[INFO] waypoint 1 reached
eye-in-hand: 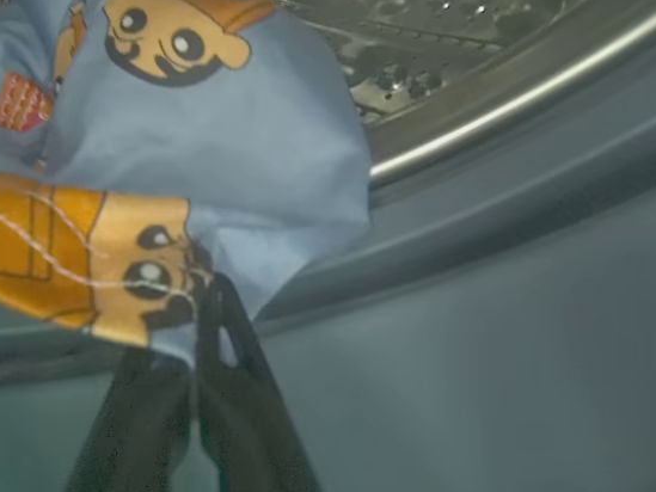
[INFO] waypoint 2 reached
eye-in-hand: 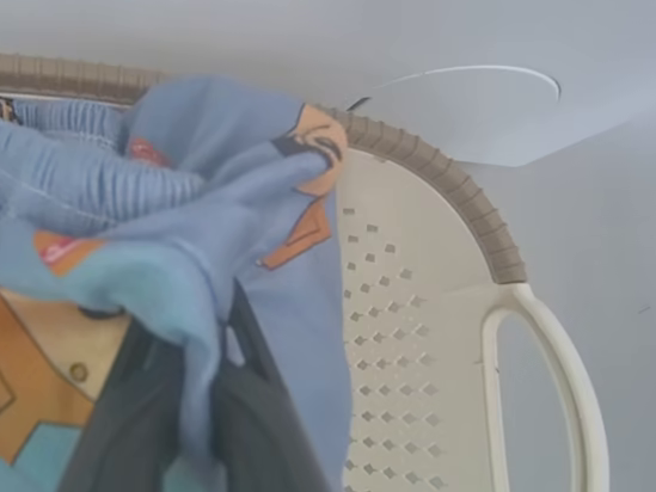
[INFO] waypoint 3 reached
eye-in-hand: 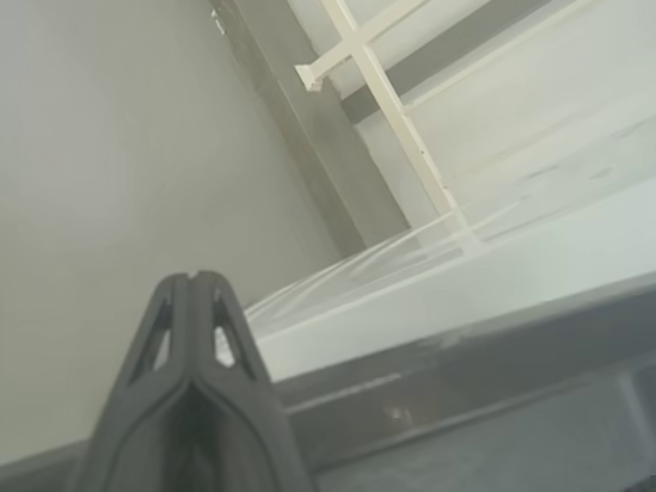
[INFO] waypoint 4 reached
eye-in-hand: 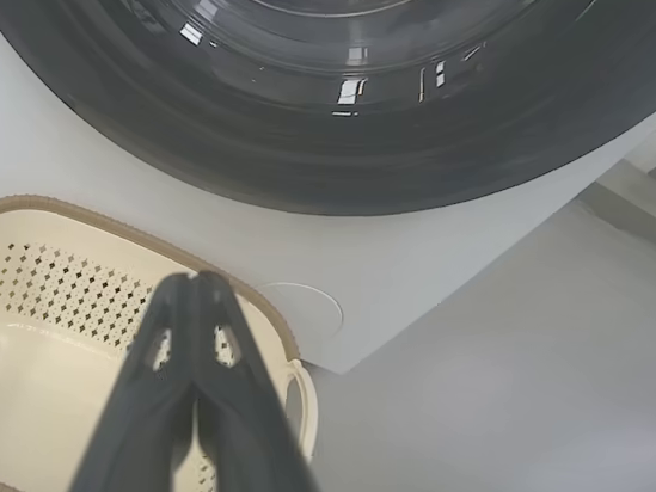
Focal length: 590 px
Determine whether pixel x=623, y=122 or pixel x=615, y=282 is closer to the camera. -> pixel x=623, y=122
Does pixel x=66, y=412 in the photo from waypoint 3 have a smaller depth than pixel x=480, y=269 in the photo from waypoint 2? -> no
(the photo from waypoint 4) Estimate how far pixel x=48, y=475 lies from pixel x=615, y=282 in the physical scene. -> 112.8 centimetres
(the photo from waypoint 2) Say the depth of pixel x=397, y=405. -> 24.9 centimetres
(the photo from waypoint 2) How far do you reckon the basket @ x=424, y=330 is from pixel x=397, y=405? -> 3.3 centimetres
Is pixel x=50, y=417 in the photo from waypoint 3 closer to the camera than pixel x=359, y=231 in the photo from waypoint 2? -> no
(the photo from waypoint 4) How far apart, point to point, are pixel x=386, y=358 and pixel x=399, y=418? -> 7.4 centimetres
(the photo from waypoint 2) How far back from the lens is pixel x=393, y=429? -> 25.1 centimetres
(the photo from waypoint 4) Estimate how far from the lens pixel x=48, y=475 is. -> 43.4 centimetres
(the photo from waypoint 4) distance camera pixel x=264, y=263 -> 52.8 centimetres
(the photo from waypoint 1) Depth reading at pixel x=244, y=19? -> 11.0 centimetres
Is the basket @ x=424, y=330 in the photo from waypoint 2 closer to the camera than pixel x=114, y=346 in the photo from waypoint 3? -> yes
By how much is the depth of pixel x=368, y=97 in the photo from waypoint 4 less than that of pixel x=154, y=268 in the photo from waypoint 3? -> 43.4 centimetres
